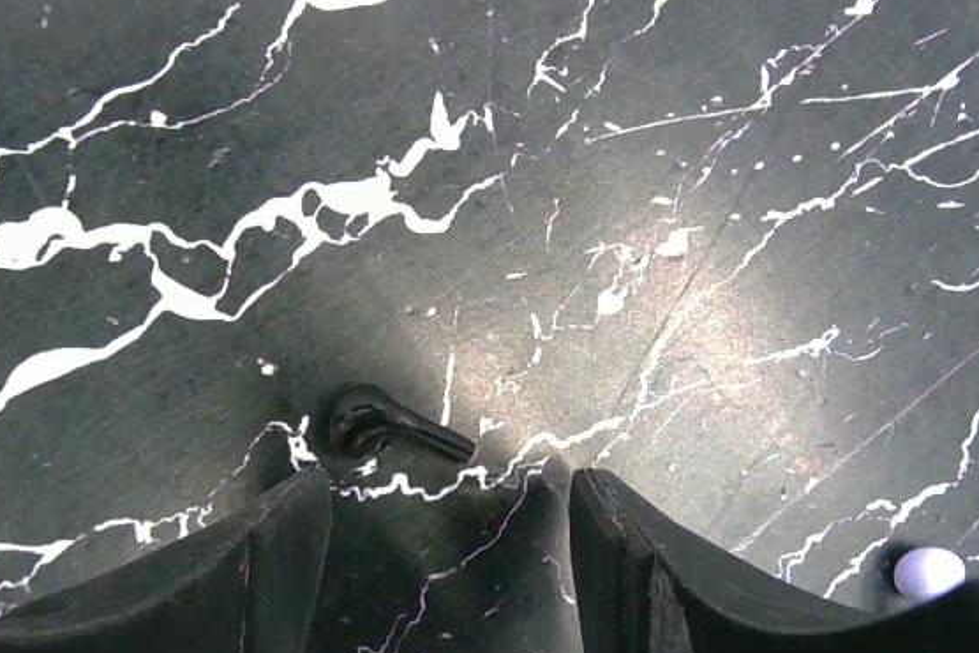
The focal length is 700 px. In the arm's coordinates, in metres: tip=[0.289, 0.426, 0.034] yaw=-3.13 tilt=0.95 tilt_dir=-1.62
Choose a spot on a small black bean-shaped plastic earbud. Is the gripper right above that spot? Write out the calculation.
Small black bean-shaped plastic earbud: at (388, 427)
Where the gripper would land: (445, 477)
Gap right in the image ≈ -0.013 m
Gap up in the image ≈ 0.012 m
Image right, in the arm's axes = (cos(yaw), sin(yaw)) = (cos(-3.13), sin(-3.13)) = (-1.000, -0.012)
Image up, in the arm's axes = (-sin(yaw), cos(yaw)) = (0.012, -1.000)
Move = gap right × image right + gap up × image up = -0.013 × (-1.000, -0.012) + 0.012 × (0.012, -1.000) = (0.013, -0.012) m
Goal = tip + move = (0.289, 0.426) + (0.013, -0.012) = (0.302, 0.414) m
Distance to move = √(0.013² + (-0.012)²) = 0.018 m
Lined up (within 0.02 m)? 0.018 < 0.02, so yes
